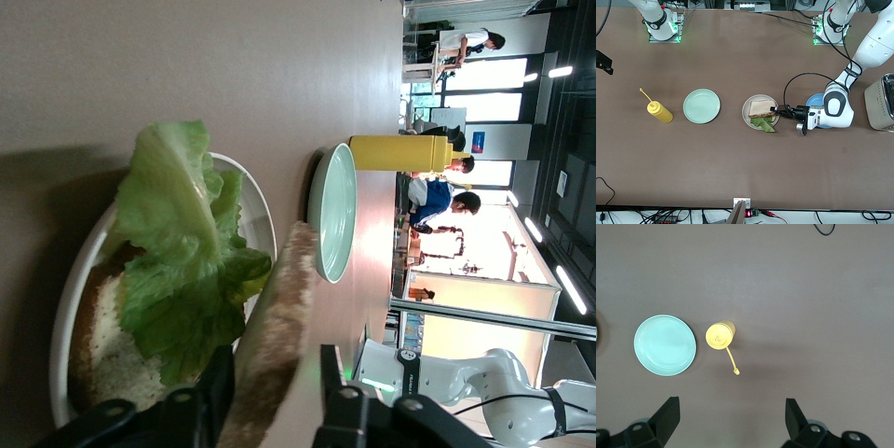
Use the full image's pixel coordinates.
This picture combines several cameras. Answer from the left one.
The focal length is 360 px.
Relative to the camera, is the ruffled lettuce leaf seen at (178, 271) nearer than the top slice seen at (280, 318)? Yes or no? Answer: No.
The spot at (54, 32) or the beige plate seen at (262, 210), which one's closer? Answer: The spot at (54, 32).
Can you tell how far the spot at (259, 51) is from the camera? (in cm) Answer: 32 cm.
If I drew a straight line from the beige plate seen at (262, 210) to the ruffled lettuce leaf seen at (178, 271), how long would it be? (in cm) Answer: 12 cm.
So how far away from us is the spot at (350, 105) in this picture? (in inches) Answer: 25 in.
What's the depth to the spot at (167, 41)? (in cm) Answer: 21 cm.
